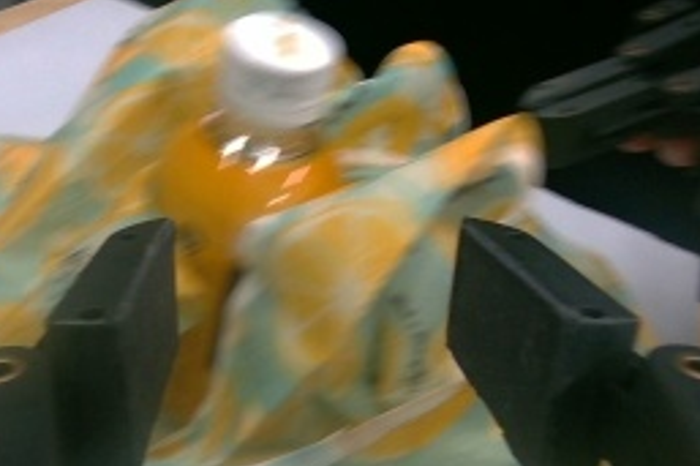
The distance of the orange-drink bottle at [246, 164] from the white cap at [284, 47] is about 0.032 m.
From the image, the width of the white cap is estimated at 0.029 m.
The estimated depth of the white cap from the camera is 0.150 m.
